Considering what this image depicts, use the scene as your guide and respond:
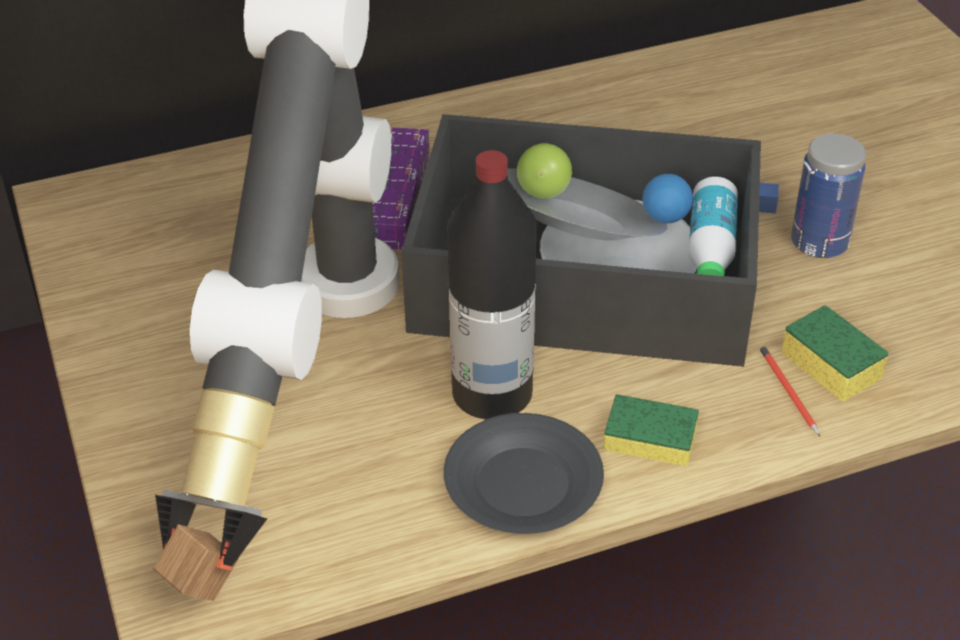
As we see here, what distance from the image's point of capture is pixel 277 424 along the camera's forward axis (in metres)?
1.595

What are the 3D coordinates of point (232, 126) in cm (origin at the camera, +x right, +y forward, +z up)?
(-33.4, 202.5, 26.1)

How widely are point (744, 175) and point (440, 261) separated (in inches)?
16.16

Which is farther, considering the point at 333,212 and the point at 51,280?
the point at 51,280

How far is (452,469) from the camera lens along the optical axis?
1524 millimetres

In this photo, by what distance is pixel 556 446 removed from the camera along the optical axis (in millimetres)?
1557

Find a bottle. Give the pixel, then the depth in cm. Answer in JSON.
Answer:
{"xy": [713, 225], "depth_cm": 167.3}

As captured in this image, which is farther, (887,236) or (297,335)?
(887,236)

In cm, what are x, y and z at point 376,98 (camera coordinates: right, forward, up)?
(-14.4, 207.9, 30.7)

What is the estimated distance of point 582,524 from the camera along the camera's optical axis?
58.73 inches

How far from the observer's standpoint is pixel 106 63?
1.896m

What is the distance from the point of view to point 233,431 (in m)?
1.351

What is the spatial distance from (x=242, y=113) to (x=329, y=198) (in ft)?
1.460

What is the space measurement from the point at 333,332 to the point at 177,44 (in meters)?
0.479

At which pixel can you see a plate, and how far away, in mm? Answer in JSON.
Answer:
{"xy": [523, 473], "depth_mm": 1536}

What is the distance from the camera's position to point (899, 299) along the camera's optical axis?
173.3cm

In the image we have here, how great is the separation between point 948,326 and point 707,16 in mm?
700

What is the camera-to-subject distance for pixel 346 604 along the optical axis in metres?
1.422
